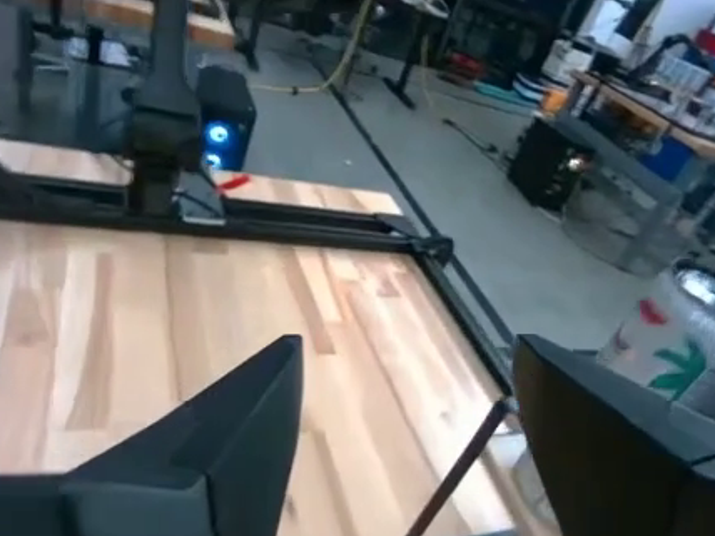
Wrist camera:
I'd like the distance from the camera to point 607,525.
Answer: 0.07 m
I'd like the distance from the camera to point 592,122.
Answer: 3.69 m
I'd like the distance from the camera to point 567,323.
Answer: 2.48 m
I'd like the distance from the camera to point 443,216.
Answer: 3.00 m
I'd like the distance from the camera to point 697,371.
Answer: 0.23 m
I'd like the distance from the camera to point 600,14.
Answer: 4.26 m
